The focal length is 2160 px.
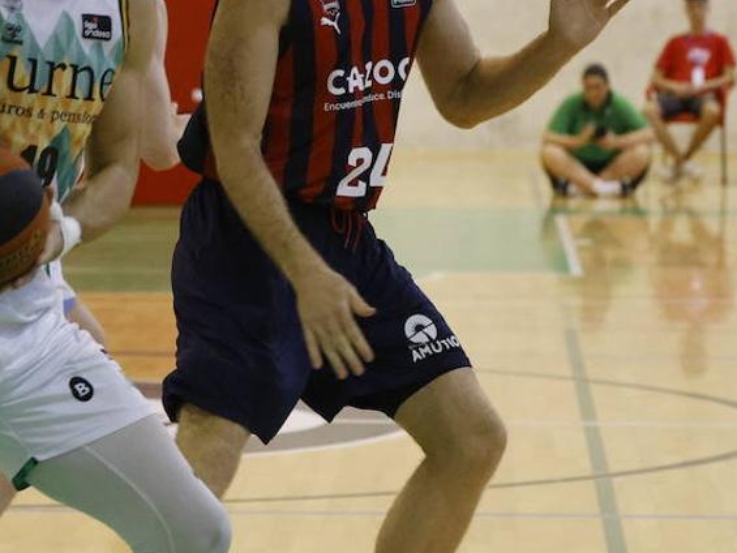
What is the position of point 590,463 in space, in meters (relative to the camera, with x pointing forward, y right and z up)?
(7.35, 0.75, -0.63)

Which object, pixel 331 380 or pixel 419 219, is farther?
pixel 419 219

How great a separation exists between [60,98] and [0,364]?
1.51ft

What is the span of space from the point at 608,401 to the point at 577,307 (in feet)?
8.88

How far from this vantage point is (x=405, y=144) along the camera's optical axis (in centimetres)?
2277

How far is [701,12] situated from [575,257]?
6252mm

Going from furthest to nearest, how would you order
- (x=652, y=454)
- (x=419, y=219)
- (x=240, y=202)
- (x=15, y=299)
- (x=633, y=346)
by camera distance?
(x=419, y=219), (x=633, y=346), (x=652, y=454), (x=240, y=202), (x=15, y=299)

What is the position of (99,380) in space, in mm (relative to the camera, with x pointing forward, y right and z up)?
(3609, -450, -174)

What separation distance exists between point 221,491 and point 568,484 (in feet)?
9.47

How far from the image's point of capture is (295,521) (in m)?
6.46

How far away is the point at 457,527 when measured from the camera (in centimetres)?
447

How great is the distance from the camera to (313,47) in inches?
172

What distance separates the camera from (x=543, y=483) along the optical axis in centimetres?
704

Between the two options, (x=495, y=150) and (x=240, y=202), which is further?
(x=495, y=150)

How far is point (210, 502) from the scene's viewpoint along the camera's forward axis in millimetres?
3642

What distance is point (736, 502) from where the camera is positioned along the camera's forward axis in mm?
6716

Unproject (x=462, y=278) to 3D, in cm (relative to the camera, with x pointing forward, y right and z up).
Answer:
(1239, 53, -1)

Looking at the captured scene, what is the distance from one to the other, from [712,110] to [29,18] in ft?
52.7

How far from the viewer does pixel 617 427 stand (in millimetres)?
7985

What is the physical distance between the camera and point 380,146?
451 centimetres

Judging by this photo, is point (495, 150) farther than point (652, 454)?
Yes

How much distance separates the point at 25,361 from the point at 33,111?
417mm

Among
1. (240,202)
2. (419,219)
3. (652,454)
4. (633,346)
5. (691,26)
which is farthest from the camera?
(691,26)
